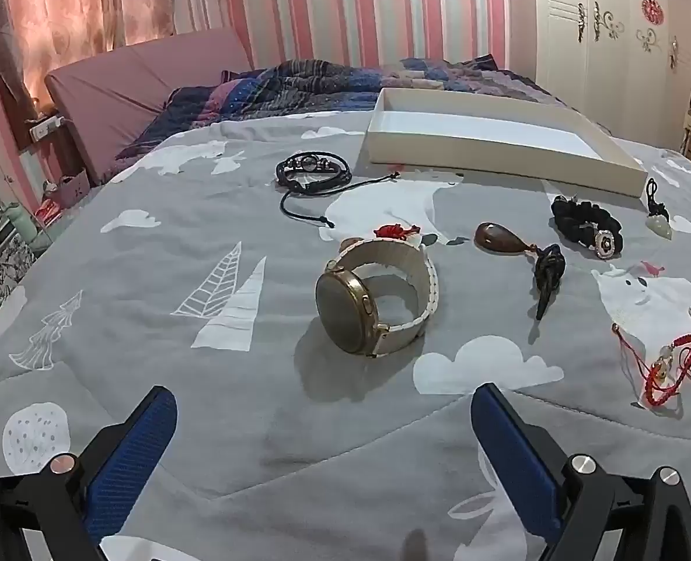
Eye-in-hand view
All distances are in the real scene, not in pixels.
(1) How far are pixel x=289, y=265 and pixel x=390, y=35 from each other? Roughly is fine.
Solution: 293 cm
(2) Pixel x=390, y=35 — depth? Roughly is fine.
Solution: 238 cm
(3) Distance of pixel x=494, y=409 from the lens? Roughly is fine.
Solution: 10 cm
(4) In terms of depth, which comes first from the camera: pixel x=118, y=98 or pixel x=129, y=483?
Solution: Pixel x=129, y=483
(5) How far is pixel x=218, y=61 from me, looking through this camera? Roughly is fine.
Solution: 213 cm
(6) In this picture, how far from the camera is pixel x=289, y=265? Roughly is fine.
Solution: 24 cm
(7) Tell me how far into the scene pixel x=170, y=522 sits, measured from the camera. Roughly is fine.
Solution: 11 cm
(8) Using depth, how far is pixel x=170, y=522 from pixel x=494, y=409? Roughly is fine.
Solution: 13 cm
